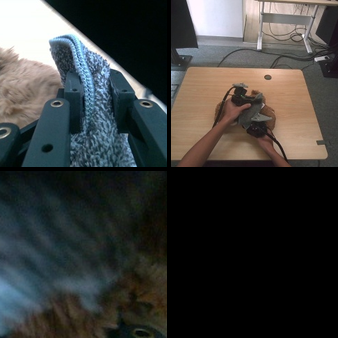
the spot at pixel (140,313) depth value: 4 in
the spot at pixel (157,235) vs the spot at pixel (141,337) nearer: The spot at pixel (141,337)
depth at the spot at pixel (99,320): 3 in
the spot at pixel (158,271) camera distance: 4 in
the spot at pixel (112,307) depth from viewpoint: 3 in
